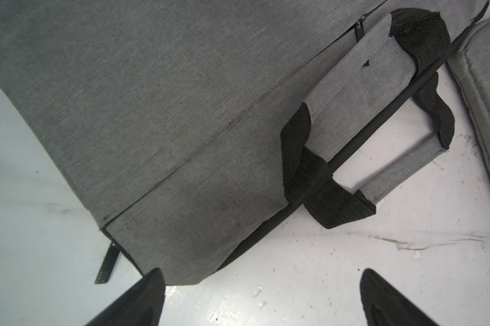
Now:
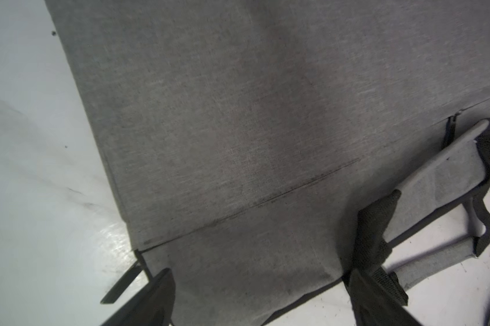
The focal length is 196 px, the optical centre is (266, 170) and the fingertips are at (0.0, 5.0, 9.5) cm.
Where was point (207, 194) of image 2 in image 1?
[144, 166]
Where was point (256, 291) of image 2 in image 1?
[208, 231]
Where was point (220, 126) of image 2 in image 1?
[139, 108]
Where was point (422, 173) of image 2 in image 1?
[325, 81]
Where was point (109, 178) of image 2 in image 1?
[66, 179]
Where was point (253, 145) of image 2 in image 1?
[169, 113]
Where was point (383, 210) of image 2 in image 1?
[296, 126]
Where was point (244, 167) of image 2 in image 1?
[167, 134]
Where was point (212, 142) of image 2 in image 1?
[137, 123]
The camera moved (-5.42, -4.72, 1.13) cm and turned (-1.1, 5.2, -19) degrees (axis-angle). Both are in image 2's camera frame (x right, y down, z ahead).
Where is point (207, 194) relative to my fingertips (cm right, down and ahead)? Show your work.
Match in image 1: (144, 166)
Lens distortion: small
With the camera's turn undone = (144, 166) rotated by (1.1, -5.2, 19) degrees = (127, 117)
Shift in x = 127 - 207 = -80 px
Pixels from centre = 127 - 266 = -139 px
Depth = (focal length * move right - pixels from centre * move ahead) / shift = (196 * (-5.42) - (-139) * 1.13) / (-80) = (-1062.32 - (-157.07)) / (-80) = -905.25 / (-80) = 11.3 cm
Right of the camera = (x - centre x) * depth / focal length = (207 - 266) * 11.3 / 196 = -3.4 cm
Down from the camera = (y - centre y) * depth / focal length = (194 - 170) * 11.3 / 196 = 1.4 cm
Offset = (right, down, depth) - fingertips = (-3.4, 1.4, 11.3) - (0.0, 5.0, 9.5) = (-3.4, -3.6, 1.8) cm
Between the fingers? no
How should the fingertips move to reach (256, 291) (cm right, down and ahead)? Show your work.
Match in image 1: (208, 231)
Lens distortion: small
With the camera's turn undone = (208, 231) rotated by (1.1, -5.2, 19) degrees = (172, 203)
Shift in y = 203 - 291 = -88 px
Pixels from centre = 203 - 170 = 33 px
Depth = (focal length * move down - pixels from centre * move ahead) / shift = (196 * (-4.72) - 33 * 1.13) / (-88) = (-925.12 - 37.29) / (-88) = -962.41 / (-88) = 10.9 cm
Right of the camera ~ -0.5 cm
Down from the camera ~ 6.4 cm
Offset = (right, down, depth) - fingertips = (-0.5, 6.4, 10.9) - (0.0, 5.0, 9.5) = (-0.5, 1.4, 1.4) cm
Between the fingers? no
